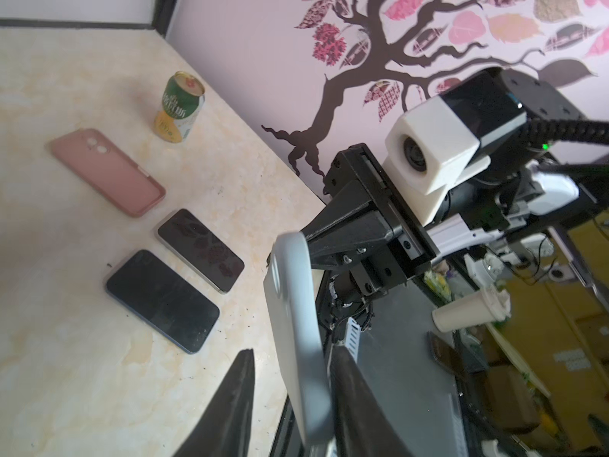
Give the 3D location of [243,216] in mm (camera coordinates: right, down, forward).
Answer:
(-130, -24, 530)

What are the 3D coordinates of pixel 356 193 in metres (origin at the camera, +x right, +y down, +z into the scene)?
(0.037, -0.024, 0.185)

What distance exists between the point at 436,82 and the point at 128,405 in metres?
0.797

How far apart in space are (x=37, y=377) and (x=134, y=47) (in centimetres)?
63.9

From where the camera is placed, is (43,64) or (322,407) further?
(43,64)

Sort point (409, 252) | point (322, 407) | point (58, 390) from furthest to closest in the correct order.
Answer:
point (58, 390) > point (409, 252) > point (322, 407)

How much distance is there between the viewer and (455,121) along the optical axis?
115mm

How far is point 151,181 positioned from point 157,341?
0.799ft

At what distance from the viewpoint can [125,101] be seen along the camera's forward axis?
46.9 centimetres

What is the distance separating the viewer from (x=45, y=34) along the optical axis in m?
0.423

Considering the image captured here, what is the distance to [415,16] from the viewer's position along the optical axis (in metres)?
0.568

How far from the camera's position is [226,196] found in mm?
527

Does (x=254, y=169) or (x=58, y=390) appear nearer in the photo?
(x=58, y=390)

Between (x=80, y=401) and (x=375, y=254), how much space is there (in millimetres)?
324

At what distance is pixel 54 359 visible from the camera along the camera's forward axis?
0.254 metres

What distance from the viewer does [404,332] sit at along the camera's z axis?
28.23 inches

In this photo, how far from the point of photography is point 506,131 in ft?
0.374
